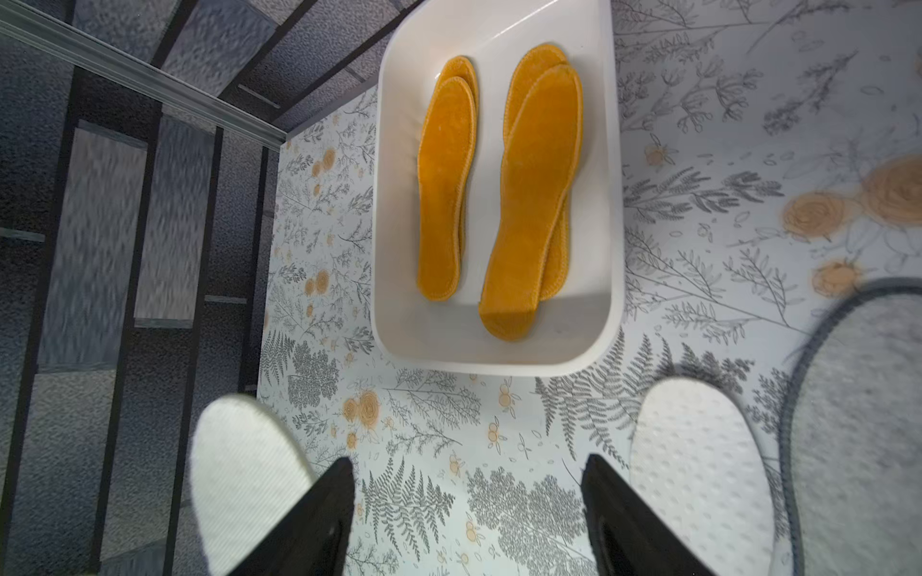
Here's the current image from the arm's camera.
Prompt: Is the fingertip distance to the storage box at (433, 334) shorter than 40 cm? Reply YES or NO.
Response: YES.

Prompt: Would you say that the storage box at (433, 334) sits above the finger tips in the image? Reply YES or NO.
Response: YES.

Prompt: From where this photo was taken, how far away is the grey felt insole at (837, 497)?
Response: 18 cm.

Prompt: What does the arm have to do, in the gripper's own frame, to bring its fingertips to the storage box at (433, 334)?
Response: 4 cm to the left, 12 cm down, 25 cm forward.

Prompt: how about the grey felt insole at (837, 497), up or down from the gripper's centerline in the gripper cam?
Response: Down.

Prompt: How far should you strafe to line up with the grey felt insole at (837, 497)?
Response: 21 cm to the right.

